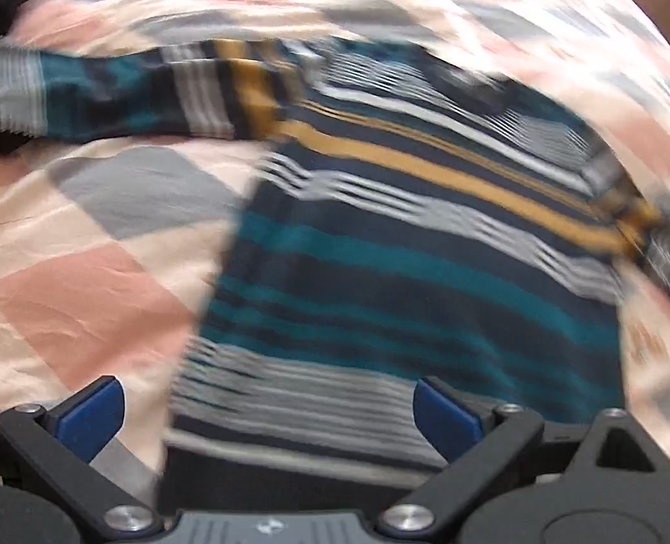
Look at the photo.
Operator: Is distance camera to pixel (378, 128) smaller than 30 cm?
Robot: No
Operator: If I'm looking through this camera, how far away is pixel (327, 290)?
Robot: 42.4 cm
Operator: In this image, is pixel (592, 349) over 20 cm away from the camera?
Robot: Yes
Operator: what depth is pixel (143, 118) at
Robot: 47.6 cm
Operator: Which is nearest the camera out of pixel (123, 478) and pixel (435, 35)?
Robot: Pixel (123, 478)
Operator: If I'm looking through this camera, how far away is pixel (302, 143)?
Robot: 50.5 cm
Operator: Judging from the image, how far is pixel (378, 128) from pixel (302, 143)?
Robot: 10.0 cm
